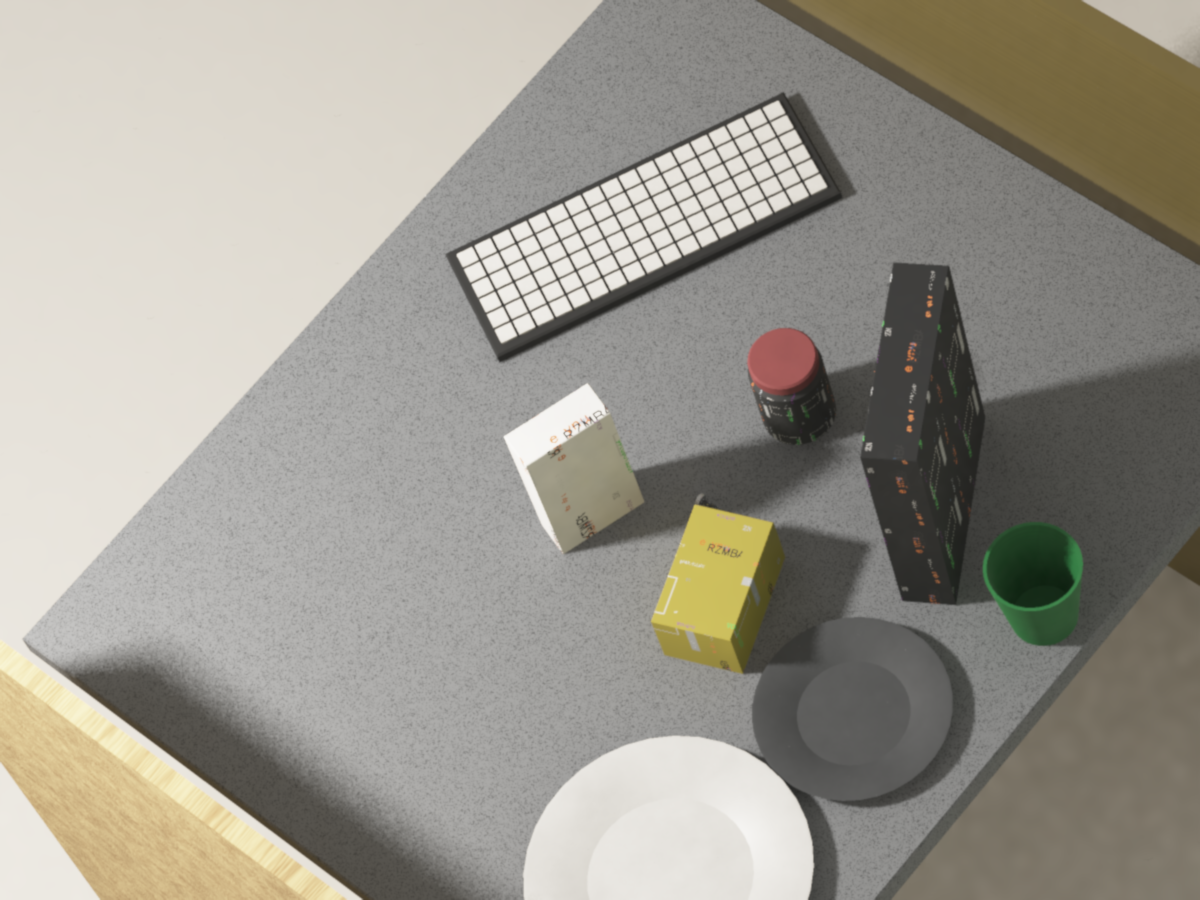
Euclidean distance the keyboard seen at (642, 226) to the box seen at (718, 589): 0.4 m.
depth reading for the cup seen at (1036, 581): 4.0 m.
the box seen at (718, 589) distance to camera: 4.0 m.
the spot at pixel (567, 285) → the cup seen at (1036, 581) length: 0.6 m.
